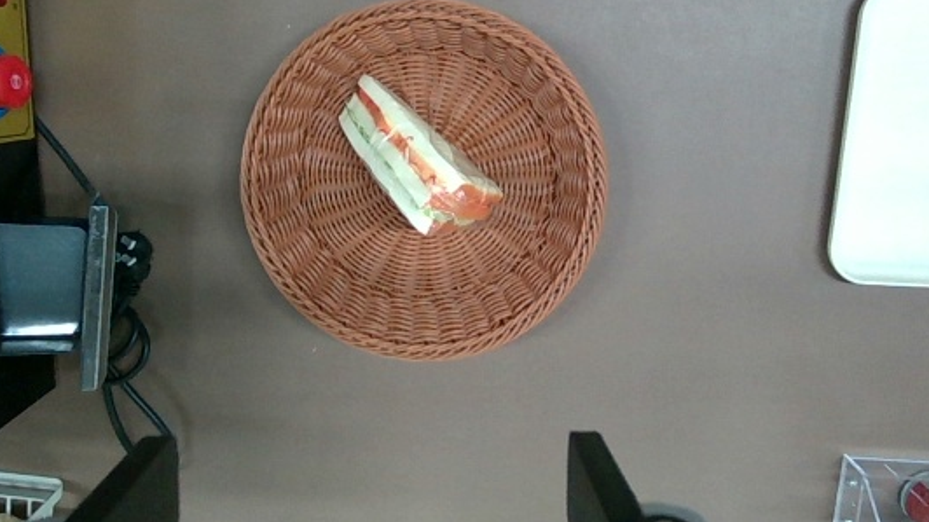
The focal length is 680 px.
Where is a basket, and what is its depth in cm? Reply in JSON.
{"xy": [299, 248], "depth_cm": 57.4}
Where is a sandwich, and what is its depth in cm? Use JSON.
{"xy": [419, 156], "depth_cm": 48.6}
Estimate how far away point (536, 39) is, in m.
0.53
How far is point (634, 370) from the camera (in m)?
0.62
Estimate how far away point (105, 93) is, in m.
0.59
